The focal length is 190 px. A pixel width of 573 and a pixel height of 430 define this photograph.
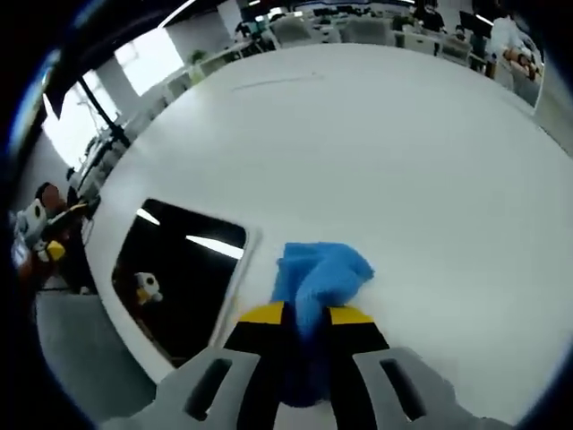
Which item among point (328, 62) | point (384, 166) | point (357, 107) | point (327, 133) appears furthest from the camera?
point (328, 62)

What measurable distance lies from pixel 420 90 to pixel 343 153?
0.278 meters

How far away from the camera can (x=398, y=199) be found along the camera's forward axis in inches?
5.97

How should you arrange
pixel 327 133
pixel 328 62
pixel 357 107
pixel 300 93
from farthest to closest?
pixel 328 62
pixel 300 93
pixel 357 107
pixel 327 133

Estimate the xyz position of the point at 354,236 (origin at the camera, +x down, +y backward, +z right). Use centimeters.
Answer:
(1.4, -14.5, 4.6)

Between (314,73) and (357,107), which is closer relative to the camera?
(357,107)

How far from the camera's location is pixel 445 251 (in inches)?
4.68

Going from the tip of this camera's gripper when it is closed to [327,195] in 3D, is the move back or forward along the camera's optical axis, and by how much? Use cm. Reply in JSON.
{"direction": "forward", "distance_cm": 4.1}

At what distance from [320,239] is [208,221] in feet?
0.376

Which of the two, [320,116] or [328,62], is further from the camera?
[328,62]

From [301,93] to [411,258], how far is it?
0.322 m

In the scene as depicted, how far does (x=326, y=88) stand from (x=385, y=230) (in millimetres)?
295

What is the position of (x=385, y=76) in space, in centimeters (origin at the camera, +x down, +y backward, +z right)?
(-31.4, -29.6, 19.6)

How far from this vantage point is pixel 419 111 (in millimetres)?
212

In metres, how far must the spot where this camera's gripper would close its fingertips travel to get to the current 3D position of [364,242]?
0.057

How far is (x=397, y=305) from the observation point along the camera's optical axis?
111 millimetres

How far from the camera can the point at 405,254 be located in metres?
0.128

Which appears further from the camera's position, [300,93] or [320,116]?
[300,93]

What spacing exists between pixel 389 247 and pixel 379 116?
7.52 inches

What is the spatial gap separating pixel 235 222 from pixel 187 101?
2.160 feet

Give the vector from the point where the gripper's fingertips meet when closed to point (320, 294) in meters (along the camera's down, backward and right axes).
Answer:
(-0.018, 0.039, 0.001)

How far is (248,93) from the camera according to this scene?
35.9cm

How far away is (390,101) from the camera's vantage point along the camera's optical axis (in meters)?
0.235

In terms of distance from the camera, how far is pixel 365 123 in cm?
21.3

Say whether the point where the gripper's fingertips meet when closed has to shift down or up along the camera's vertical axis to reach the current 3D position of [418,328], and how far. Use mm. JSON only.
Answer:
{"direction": "down", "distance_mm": 23}

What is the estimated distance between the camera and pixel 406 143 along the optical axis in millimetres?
183

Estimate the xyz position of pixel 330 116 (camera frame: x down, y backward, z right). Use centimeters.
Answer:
(-14.2, -23.3, 4.8)
